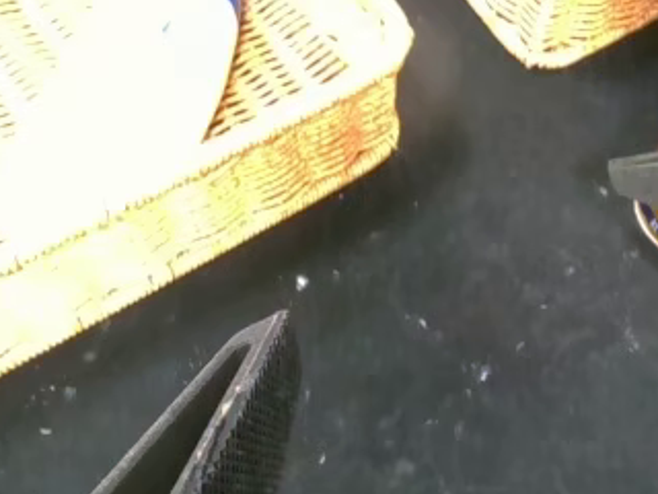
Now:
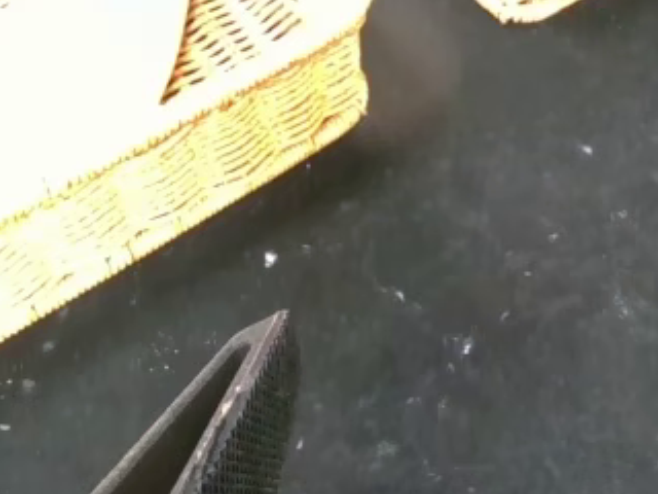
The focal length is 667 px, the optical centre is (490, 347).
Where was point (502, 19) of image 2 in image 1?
[528, 64]
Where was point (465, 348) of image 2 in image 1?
[483, 375]
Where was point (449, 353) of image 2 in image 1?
[467, 378]
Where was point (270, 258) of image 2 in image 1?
[301, 282]
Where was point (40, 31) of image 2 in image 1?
[100, 63]
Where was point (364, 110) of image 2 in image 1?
[396, 145]
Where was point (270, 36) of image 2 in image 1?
[310, 72]
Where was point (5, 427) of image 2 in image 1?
[46, 431]
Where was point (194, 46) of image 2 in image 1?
[239, 79]
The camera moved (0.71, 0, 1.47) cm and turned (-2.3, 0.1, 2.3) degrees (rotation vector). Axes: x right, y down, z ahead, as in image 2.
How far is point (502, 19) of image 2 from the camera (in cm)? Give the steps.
Match in image 1: (528, 64)
Lens distortion: small
Corrected for the turn = (528, 64) rotated by (2.3, -0.1, -2.3) degrees = (515, 31)
Shift in x = 515 − 502 = 13 px
Pixels from centre = 515 − 490 = 25 px
Depth = (focal length × move right − pixels from centre × move ahead) ÷ shift = (667 × 0.71 − 25 × 1.47) ÷ 13 = (473.57 − 36.75) ÷ 13 = 436.82 ÷ 13 = 33.6 cm
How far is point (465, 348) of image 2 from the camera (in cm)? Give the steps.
Match in image 1: (483, 375)
Lens distortion: small
Corrected for the turn = (483, 375) rotated by (2.3, -0.1, -2.3) degrees = (482, 348)
Shift in x = 482 − 465 = 17 px
Pixels from centre = 482 − 490 = -8 px
Depth = (focal length × move right − pixels from centre × move ahead) ÷ shift = (667 × 0.71 − (-8) × 1.47) ÷ 17 = (473.57 − (-11.76)) ÷ 17 = 485.33 ÷ 17 = 28.5 cm
